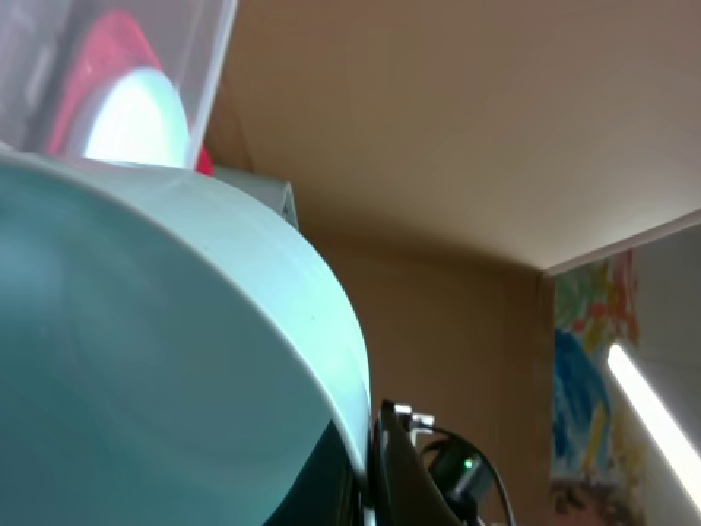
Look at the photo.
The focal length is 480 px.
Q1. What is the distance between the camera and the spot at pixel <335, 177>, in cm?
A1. 83.2 cm

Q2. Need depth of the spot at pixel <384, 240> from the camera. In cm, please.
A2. 108.2 cm

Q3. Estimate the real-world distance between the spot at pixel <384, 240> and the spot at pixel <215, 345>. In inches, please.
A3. 38.0 in

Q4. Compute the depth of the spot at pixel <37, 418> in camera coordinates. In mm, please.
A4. 121 mm

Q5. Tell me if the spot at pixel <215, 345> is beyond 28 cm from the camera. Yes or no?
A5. no

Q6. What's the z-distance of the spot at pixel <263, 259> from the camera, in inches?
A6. 3.4 in

